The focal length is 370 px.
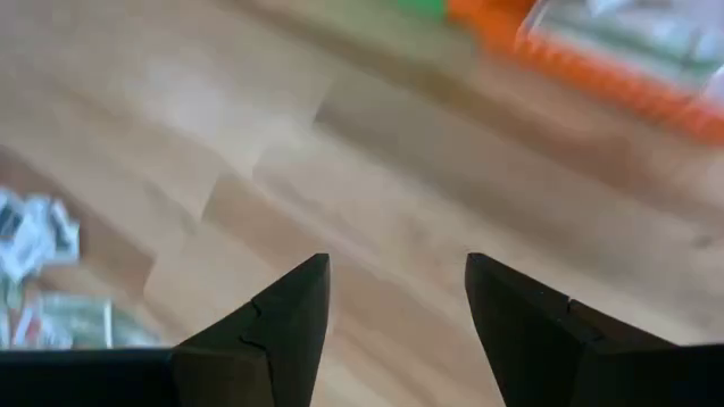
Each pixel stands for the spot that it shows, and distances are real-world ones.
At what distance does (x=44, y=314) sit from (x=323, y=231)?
24.8 centimetres

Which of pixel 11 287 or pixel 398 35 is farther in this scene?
pixel 11 287

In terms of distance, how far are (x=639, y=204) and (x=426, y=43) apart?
13.9cm

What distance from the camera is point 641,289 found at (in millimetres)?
178

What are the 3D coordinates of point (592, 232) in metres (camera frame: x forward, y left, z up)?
(0.185, -0.117, -0.015)

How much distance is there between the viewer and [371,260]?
219 mm

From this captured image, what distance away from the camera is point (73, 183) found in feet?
0.94

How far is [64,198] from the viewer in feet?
0.95

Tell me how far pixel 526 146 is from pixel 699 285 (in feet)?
0.34

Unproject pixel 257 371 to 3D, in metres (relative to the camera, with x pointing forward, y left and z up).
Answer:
(0.054, 0.015, -0.025)

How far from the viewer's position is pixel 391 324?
0.705 ft

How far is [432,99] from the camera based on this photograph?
20.8cm

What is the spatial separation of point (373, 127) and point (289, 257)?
0.315ft

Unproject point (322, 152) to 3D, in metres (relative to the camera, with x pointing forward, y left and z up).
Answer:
(0.228, 0.024, 0.031)

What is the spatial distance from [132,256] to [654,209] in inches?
12.87

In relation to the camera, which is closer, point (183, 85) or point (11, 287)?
point (183, 85)

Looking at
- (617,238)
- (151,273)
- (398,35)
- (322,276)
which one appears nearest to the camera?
(322,276)

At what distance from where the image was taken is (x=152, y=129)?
26.6cm

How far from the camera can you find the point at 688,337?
0.566 ft

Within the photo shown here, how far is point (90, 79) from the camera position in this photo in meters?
0.28

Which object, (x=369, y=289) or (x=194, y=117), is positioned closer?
(x=369, y=289)

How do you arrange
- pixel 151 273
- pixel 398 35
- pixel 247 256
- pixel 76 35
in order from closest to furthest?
1. pixel 398 35
2. pixel 247 256
3. pixel 151 273
4. pixel 76 35

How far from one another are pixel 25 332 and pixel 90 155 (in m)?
0.16
